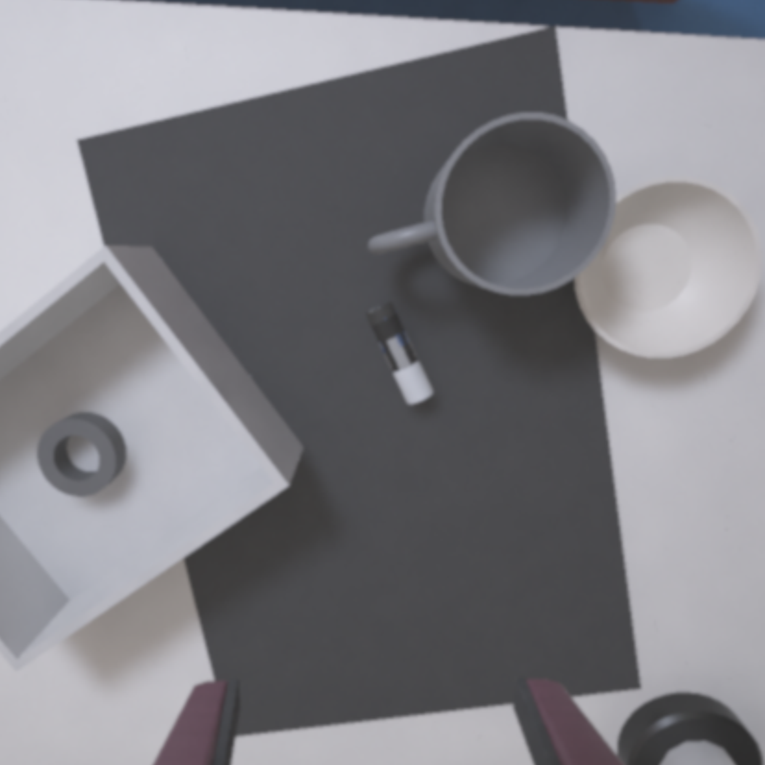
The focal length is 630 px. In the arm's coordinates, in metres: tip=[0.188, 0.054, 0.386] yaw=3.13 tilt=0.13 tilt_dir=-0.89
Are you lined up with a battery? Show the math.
Battery: pixel (400, 353)
Where the gripper would land: (376, 377)
Offset right in the image ≈ 0.015 m
Offset up in the image ≈ 0.018 m
Image right, in the arm's axes = (cos(yaw), sin(yaw)) = (cos(3.13), sin(3.13)) = (-1.000, 0.012)
Image up, in the arm's axes = (-sin(yaw), cos(yaw)) = (-0.012, -1.000)
Move = offset right × image right + offset up × image up = 0.015 × (-1.000, 0.012) + 0.018 × (-0.012, -1.000) = (-0.015, -0.018) m
Target = tip + move = (0.188, 0.054) + (-0.015, -0.018) = (0.173, 0.036) m
Length of the move = √((-0.015)² + (-0.018)²) = 0.023 m
Lined up (within 0.02 m)? 0.023 ≥ 0.02, so no
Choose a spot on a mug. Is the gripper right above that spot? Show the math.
Mug: pixel (516, 206)
Where the gripper would land: (376, 377)
Offset right in the image ≈ 0.084 m
Offset up in the image ≈ 0.110 m
Image right, in the arm's axes = (cos(yaw), sin(yaw)) = (cos(3.13), sin(3.13)) = (-1.000, 0.012)
Image up, in the arm's axes = (-sin(yaw), cos(yaw)) = (-0.012, -1.000)
Move = offset right × image right + offset up × image up = 0.084 × (-1.000, 0.012) + 0.110 × (-0.012, -1.000) = (-0.085, -0.109) m
Target = tip + move = (0.188, 0.054) + (-0.085, -0.109) = (0.103, -0.055) m
Length of the move = √((-0.085)² + (-0.109)²) = 0.138 m
Lined up (within 0.02 m)? 0.138 ≥ 0.02, so no
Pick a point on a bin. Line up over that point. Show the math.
Bin: pixel (47, 376)
Where the gripper would land: (376, 377)
Offset right in the image ≈ -0.226 m
Offset up in the image ≈ -0.003 m
Image right, in the arm's axes = (cos(yaw), sin(yaw)) = (cos(3.13), sin(3.13)) = (-1.000, 0.012)
Image up, in the arm's axes = (-sin(yaw), cos(yaw)) = (-0.012, -1.000)
Move = offset right × image right + offset up × image up = -0.226 × (-1.000, 0.012) + (-0.003) × (-0.012, -1.000) = (0.226, 0.000) m
Target = tip + move = (0.188, 0.054) + (0.226, 0.000) = (0.414, 0.054) m
Length of the move = √(0.226² + 0.000²) = 0.226 m
Lined up already (within 0.02 m)? 0.226 ≥ 0.02, so no
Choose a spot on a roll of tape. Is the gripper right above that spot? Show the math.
Roll of tape: pixel (63, 464)
Where the gripper would land: (376, 377)
Offset right in the image ≈ -0.214 m
Offset up in the image ≈ -0.062 m
Image right, in the arm's axes = (cos(yaw), sin(yaw)) = (cos(3.13), sin(3.13)) = (-1.000, 0.012)
Image up, in the arm's axes = (-sin(yaw), cos(yaw)) = (-0.012, -1.000)
Move = offset right × image right + offset up × image up = -0.214 × (-1.000, 0.012) + (-0.062) × (-0.012, -1.000) = (0.215, 0.059) m
Target = tip + move = (0.188, 0.054) + (0.215, 0.059) = (0.403, 0.113) m
Length of the move = √(0.215² + 0.059²) = 0.223 m
Lined up (within 0.02 m)? 0.223 ≥ 0.02, so no
